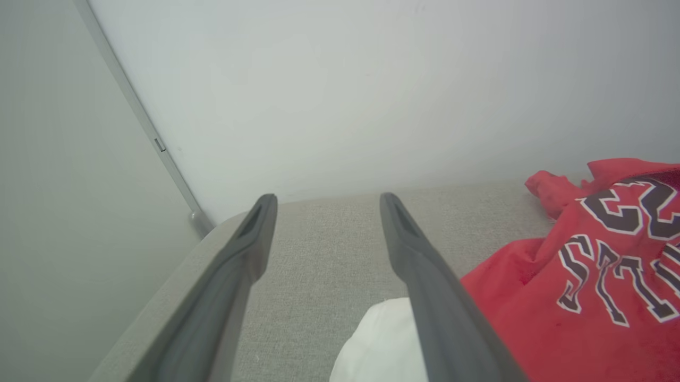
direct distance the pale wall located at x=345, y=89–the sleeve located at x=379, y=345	45.6 cm
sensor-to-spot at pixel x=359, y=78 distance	51.2 cm
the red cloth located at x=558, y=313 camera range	17.6 cm
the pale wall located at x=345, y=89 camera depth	52.8 cm
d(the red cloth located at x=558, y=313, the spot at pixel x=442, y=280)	18.3 cm
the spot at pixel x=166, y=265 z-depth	65.7 cm
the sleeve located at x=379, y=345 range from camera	20.4 cm
